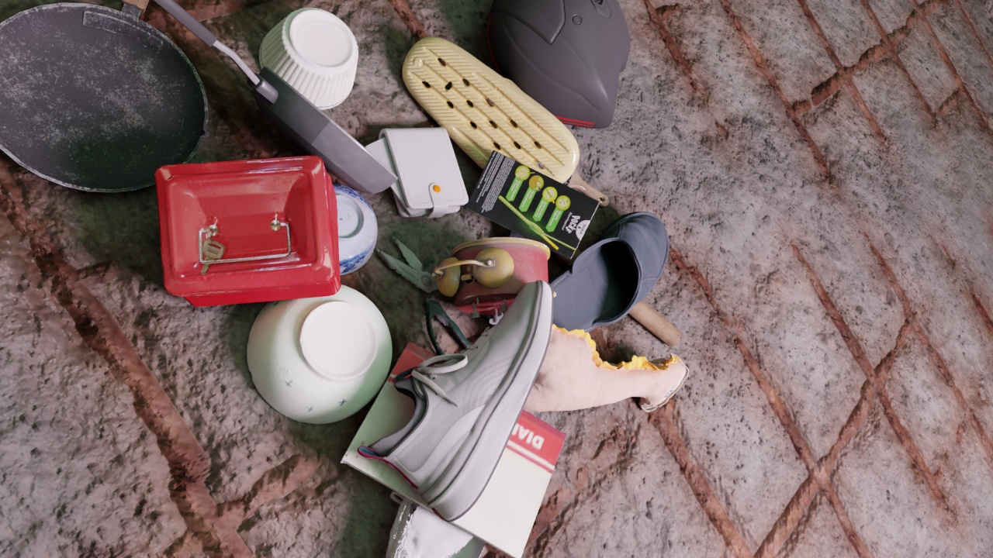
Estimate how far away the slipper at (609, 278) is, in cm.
93.4
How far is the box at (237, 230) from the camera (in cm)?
70.0
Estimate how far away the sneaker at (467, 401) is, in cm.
72.7
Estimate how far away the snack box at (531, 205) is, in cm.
89.7
